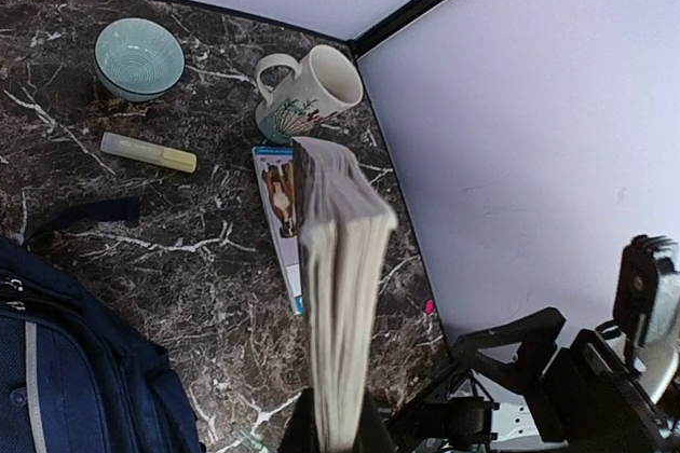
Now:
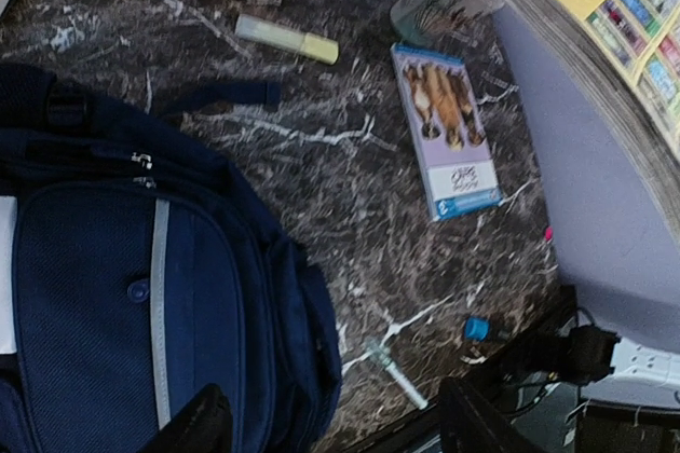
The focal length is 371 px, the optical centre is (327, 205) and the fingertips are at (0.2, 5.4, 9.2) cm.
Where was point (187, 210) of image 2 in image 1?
[51, 331]
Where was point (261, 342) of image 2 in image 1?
[125, 439]
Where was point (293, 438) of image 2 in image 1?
out of view
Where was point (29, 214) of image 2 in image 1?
out of view
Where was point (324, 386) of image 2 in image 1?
out of view
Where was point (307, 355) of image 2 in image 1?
[163, 450]
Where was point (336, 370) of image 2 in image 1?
out of view
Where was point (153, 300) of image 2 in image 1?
[31, 405]
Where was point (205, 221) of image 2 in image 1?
[66, 339]
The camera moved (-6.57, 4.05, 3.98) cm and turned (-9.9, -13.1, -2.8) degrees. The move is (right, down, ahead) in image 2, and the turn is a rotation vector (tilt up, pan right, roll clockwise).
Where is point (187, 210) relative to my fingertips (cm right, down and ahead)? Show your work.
Same point in image 1: (51, 331)
Lens distortion: too large to triangulate
Depth ≈ 23.2 cm
Right of the camera ≈ -9.2 cm
Down from the camera ≈ 0.4 cm
Offset = (right, down, depth) - fingertips = (-9.2, 0.4, 23.2) - (0.2, 5.4, 9.2) = (-9.4, -5.0, 14.0) cm
Between the fingers? no
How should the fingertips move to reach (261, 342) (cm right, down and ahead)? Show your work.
Same point in image 1: (125, 439)
Lens distortion: too large to triangulate
Depth ≈ 24.8 cm
Right of the camera ≈ -4.6 cm
Down from the camera ≈ 9.7 cm
Offset = (right, down, depth) - fingertips = (-4.6, 9.7, 24.8) - (0.2, 5.4, 9.2) = (-4.8, 4.3, 15.6) cm
Between the fingers? no
